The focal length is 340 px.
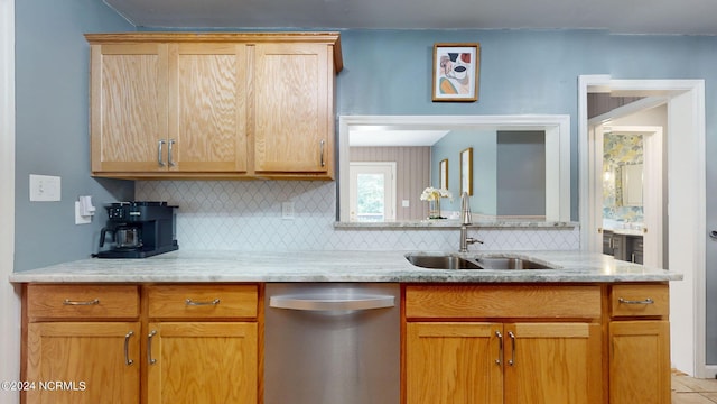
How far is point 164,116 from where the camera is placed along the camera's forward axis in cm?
180

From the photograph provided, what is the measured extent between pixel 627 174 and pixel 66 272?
231 inches

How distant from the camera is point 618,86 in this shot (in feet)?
7.29

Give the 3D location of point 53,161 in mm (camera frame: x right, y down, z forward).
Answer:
(-1430, -192, 1610)

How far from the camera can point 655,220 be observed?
11.6 ft

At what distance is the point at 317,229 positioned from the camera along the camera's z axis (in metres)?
2.20

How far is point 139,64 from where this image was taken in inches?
70.8

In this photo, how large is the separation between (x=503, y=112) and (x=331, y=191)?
121 cm

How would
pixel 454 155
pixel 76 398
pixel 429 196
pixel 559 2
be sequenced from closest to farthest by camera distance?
pixel 76 398 < pixel 559 2 < pixel 429 196 < pixel 454 155

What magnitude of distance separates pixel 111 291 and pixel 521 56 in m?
2.57

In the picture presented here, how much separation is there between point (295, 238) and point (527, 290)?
135 cm

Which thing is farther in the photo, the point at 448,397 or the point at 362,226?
the point at 362,226

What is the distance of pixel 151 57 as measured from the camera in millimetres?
1798

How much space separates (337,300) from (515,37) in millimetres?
1978

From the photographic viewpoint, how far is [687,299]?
7.98 ft

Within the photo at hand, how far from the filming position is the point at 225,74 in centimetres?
180

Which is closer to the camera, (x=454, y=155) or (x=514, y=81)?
(x=514, y=81)

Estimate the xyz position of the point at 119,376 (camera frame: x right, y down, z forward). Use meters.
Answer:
(-1.00, 0.73, 1.44)

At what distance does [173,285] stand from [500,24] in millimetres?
2328

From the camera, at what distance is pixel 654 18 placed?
6.83 feet

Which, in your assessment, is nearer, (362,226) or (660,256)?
(362,226)

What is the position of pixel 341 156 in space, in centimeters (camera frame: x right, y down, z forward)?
(-11, -29, 218)

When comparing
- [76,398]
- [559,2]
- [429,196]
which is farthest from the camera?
[429,196]
